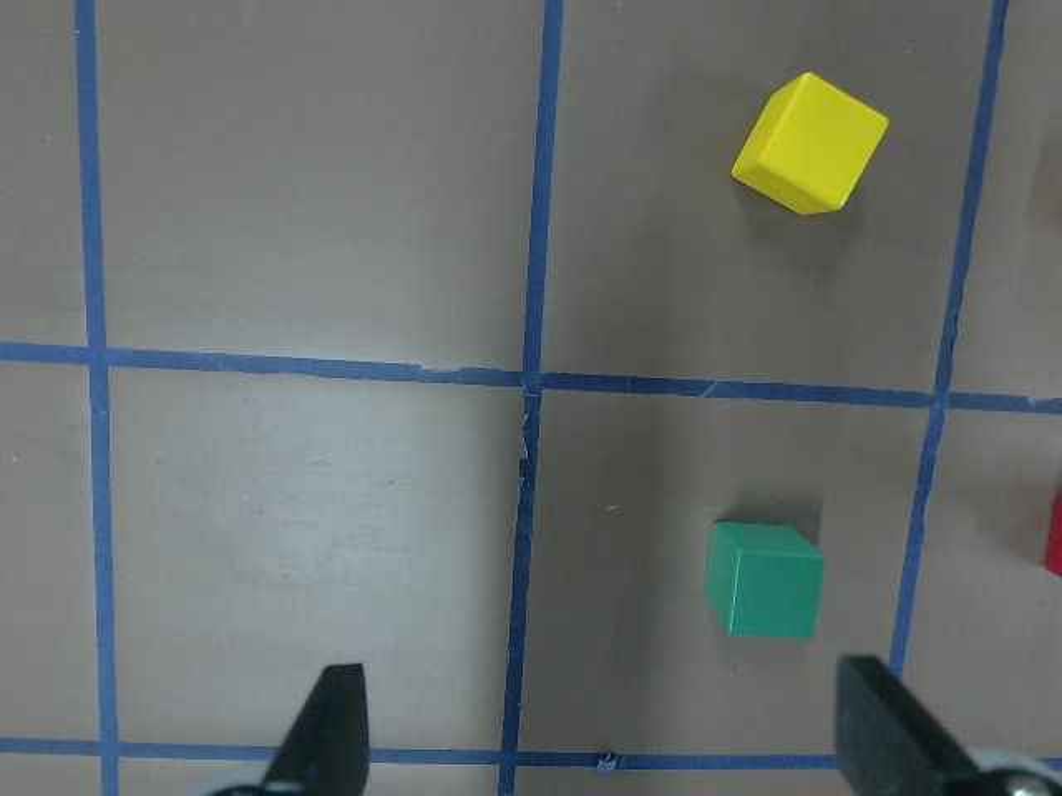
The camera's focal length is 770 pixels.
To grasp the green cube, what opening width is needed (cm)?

6.3

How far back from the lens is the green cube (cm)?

41.5

